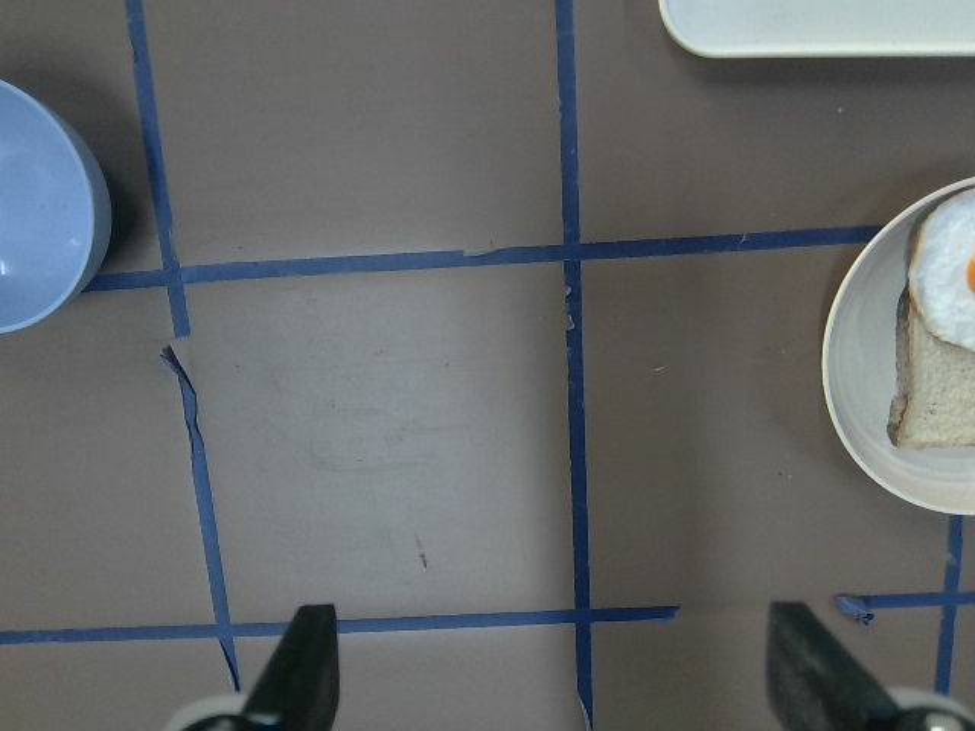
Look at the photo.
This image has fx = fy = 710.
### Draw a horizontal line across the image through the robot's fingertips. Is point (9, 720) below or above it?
In the image, point (9, 720) is below the robot's fingertips.

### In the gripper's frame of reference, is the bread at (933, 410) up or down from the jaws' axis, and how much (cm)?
It's 0.4 centimetres up.

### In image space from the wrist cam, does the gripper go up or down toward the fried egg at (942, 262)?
I'd say up.

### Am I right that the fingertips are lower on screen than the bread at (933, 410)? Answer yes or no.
Yes.

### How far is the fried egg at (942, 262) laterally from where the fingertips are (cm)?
Maybe 23.6 centimetres to the right.

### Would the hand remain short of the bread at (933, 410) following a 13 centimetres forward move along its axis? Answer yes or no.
Yes.

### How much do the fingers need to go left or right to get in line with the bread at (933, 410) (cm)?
About 24.6 centimetres to the right, I think.

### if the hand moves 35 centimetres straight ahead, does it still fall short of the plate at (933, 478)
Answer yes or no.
No.

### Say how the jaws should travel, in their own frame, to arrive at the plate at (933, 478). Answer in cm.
It's 25.7 centimetres to the right, 4.1 centimetres down and 27.3 centimetres forward.

